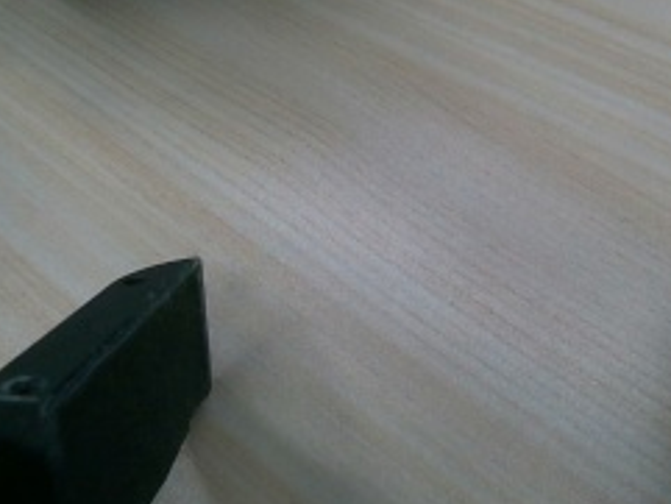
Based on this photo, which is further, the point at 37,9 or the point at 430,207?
the point at 37,9

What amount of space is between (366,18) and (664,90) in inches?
2.71

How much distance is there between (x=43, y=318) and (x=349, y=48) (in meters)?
0.083

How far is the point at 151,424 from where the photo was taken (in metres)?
0.074

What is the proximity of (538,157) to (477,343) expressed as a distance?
1.64 inches

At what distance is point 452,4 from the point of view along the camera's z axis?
140 mm

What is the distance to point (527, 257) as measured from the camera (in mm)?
109

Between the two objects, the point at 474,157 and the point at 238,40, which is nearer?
the point at 474,157

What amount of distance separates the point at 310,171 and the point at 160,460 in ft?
0.210

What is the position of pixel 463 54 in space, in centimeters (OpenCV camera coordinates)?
(2.9, -4.4, 13.2)

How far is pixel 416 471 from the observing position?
0.311 ft

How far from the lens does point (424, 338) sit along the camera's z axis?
4.10 inches

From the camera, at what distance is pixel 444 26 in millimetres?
137

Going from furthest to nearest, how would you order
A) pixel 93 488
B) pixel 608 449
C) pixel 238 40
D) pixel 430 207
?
1. pixel 238 40
2. pixel 430 207
3. pixel 608 449
4. pixel 93 488

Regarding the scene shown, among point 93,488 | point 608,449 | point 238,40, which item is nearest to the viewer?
point 93,488

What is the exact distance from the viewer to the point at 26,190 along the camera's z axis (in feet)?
0.419

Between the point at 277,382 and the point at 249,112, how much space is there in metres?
0.059

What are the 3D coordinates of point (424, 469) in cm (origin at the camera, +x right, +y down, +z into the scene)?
(1.4, 3.4, 9.5)

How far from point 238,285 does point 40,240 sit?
0.040 m

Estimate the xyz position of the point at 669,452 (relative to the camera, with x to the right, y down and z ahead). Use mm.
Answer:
(53, 32, 91)

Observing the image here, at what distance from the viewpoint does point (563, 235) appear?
0.361 feet

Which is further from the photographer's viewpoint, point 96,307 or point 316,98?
point 316,98

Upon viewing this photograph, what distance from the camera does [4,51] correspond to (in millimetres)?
146
